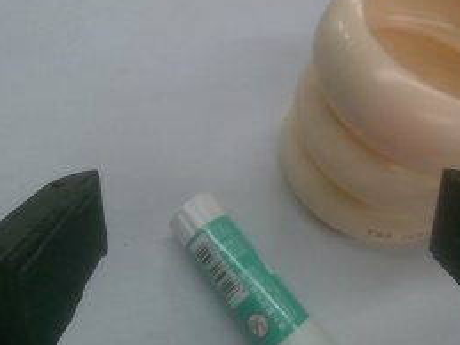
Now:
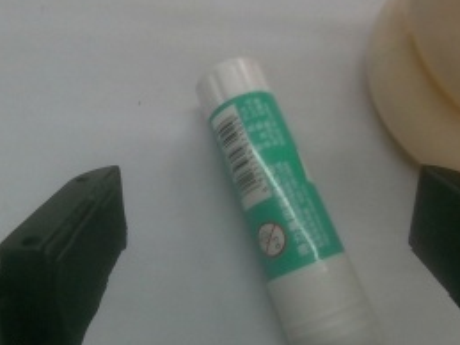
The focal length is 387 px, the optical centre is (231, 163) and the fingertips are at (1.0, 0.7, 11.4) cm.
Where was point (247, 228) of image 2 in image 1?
[235, 320]
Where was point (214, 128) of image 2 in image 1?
[192, 253]
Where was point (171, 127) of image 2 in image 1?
[155, 257]
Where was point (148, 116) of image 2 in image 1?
[135, 253]
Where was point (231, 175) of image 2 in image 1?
[215, 284]
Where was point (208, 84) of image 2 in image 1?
[179, 220]
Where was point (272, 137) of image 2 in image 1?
[237, 250]
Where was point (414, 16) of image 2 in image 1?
[305, 139]
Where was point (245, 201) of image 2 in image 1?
[231, 302]
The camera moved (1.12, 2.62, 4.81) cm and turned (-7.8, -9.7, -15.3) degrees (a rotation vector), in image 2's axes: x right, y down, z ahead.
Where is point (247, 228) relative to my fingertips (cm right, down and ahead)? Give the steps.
Match in image 1: (235, 320)
Lens distortion: small
With the camera's turn undone = (235, 320) rotated by (7.8, 9.7, 15.3) degrees = (265, 267)
Disparity in y = 267 - 228 = 39 px
Pixels from centre = 267 - 163 = 104 px
Depth = (focal length * move down - pixels from centre * move ahead) / disparity = (387 * 2.62 - 104 * 4.81) / 39 = (1013.94 - 500.24) / 39 = 513.7 / 39 = 13.2 cm
Right of the camera = (x - centre x) * depth / focal length = (247 - 231) * 13.2 / 387 = 0.5 cm
Down from the camera = (y - centre y) * depth / focal length = (228 - 163) * 13.2 / 387 = 2.2 cm
From the fingertips = (right, down, depth) - fingertips = (0.5, 2.2, 13.2) - (1.0, 0.7, 11.4) = (-0.5, 1.5, 1.8) cm
Would the fingertips close on that exact spot? no
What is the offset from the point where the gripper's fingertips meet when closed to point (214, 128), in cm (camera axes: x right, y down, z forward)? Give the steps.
Match in image 1: (192, 253)
Lens distortion: small
With the camera's turn undone = (192, 253) rotated by (7.8, 9.7, 15.3) degrees = (242, 194)
Disparity in y = 194 - 128 = 66 px
Pixels from centre = 194 - 163 = 31 px
Depth = (focal length * move down - pixels from centre * move ahead) / disparity = (387 * 2.62 - 31 * 4.81) / 66 = (1013.94 - 149.11) / 66 = 864.83 / 66 = 13.1 cm
Right of the camera = (x - centre x) * depth / focal length = (214 - 231) * 13.1 / 387 = -0.6 cm
Down from the camera = (y - centre y) * depth / focal length = (128 - 163) * 13.1 / 387 = -1.2 cm
From the fingertips = (right, down, depth) - fingertips = (-0.6, -1.2, 13.1) - (1.0, 0.7, 11.4) = (-1.6, -1.9, 1.7) cm
Would the fingertips close on that exact spot? no
